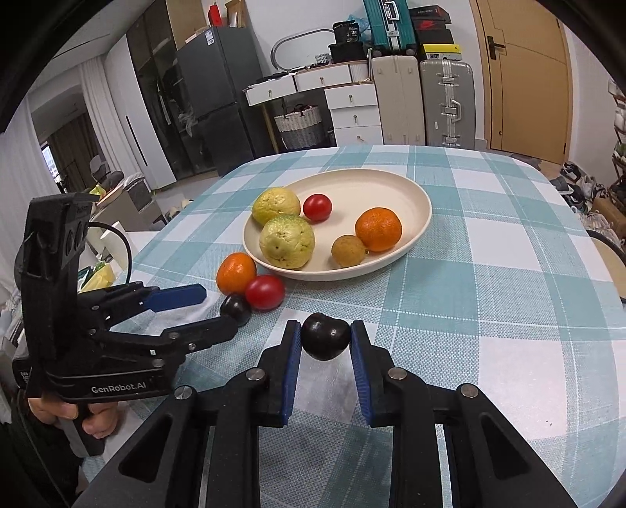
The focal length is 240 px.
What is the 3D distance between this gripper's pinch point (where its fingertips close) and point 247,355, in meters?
0.09

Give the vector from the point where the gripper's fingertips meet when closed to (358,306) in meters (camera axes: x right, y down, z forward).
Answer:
(0.028, -0.006, 0.070)

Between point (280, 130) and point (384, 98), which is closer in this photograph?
point (384, 98)

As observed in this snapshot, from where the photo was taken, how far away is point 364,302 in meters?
0.20

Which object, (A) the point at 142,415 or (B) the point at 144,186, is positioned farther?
(B) the point at 144,186

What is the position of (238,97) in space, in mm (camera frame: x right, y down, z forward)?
(-763, -1538, 1627)

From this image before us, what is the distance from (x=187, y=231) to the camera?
38.2 cm

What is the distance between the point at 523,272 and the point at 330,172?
29.5 centimetres

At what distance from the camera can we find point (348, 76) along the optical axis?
132.7cm

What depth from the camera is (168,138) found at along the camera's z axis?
2201 millimetres

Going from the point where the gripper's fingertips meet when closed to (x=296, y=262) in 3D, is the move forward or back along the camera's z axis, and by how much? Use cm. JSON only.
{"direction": "forward", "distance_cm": 9.0}

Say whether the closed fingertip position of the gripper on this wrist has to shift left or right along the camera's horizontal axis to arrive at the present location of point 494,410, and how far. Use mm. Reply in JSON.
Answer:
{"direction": "right", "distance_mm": 50}

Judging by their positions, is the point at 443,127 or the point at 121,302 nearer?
the point at 121,302

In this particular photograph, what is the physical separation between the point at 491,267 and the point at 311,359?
18.7cm

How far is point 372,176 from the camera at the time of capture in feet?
1.07

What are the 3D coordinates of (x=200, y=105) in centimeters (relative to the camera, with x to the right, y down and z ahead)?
(-121.4, -162.4, 170.6)

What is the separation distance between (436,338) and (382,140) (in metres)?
1.87

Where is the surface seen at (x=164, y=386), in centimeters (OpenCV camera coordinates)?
(-8.0, 5.8, 9.0)

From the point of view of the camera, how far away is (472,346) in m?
0.15

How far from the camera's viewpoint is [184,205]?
1868 millimetres

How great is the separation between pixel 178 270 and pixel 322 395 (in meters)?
0.27

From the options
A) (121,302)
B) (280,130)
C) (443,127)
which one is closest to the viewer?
(121,302)

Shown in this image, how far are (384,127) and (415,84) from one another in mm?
449

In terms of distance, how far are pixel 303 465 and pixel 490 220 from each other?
31.5cm

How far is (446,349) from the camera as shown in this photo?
0.15 metres

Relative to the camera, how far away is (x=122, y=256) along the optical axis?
53.5 centimetres

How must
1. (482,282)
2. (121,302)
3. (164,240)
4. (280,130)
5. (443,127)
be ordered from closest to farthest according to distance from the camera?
1. (121,302)
2. (482,282)
3. (164,240)
4. (443,127)
5. (280,130)
